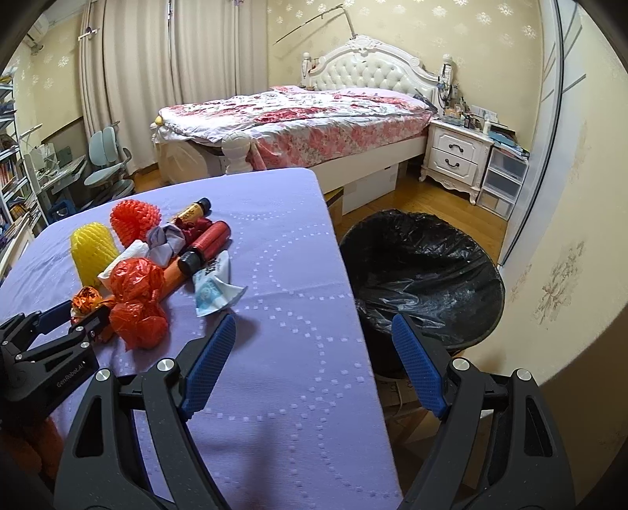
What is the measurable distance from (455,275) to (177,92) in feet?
10.46

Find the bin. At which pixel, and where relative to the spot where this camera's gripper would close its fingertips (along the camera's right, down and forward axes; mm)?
[424, 274], offset (203, 3, 288)

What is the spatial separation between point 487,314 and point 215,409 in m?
0.35

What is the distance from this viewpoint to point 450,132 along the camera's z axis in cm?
148.2

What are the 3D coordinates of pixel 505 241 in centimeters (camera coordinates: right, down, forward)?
(123.2, -8.0, 120.8)

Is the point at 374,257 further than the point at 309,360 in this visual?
Yes

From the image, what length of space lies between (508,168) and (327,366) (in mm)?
2008

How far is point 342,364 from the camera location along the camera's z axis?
0.15m

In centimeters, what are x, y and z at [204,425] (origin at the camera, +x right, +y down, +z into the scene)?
(-7.0, 11.0, 11.3)

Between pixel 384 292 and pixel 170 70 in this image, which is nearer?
pixel 384 292

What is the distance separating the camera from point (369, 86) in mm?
2040

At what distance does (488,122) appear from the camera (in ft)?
4.49

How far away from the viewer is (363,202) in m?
1.52

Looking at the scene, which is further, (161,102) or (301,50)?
(301,50)

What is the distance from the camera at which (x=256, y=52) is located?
2400 mm

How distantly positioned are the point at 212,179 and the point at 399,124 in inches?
53.36

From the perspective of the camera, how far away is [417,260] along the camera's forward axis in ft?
1.39

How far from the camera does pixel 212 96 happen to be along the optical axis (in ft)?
7.87
